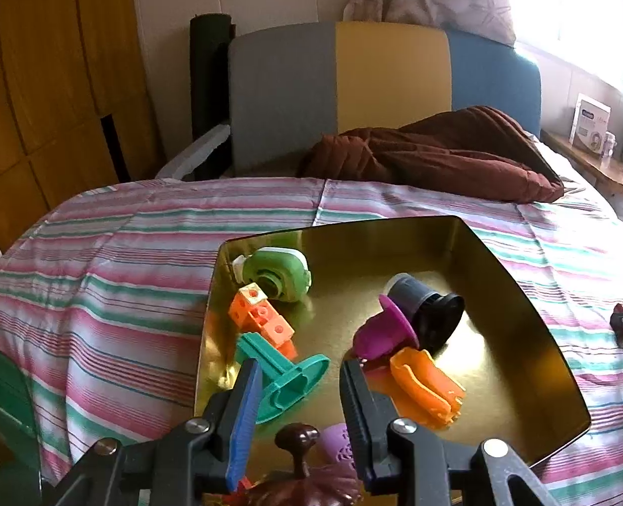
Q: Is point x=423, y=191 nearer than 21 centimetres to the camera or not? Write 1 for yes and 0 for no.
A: 0
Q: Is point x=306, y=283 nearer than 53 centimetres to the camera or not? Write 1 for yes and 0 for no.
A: 1
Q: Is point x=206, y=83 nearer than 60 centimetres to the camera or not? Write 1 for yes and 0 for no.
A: 0
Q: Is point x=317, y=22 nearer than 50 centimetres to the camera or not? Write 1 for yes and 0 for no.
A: 0
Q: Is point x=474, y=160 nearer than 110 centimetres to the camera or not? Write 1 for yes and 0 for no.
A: 1
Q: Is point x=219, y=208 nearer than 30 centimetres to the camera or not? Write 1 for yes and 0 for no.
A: 0
